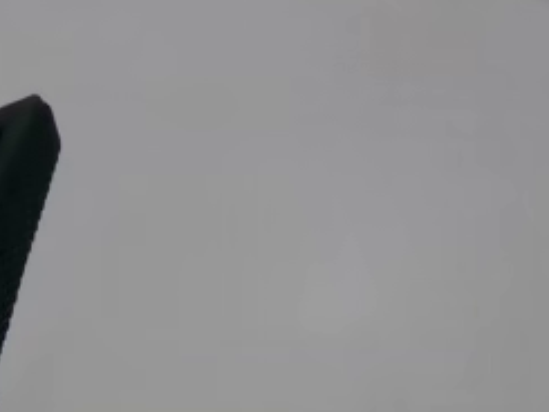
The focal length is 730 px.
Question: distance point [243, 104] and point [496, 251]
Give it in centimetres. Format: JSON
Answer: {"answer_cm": 13.1}

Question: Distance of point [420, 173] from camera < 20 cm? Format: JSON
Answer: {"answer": false}

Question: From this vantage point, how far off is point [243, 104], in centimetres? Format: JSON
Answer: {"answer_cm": 33.9}

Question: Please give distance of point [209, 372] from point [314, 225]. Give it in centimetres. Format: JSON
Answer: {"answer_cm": 7.8}

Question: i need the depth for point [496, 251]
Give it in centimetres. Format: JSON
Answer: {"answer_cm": 29.9}

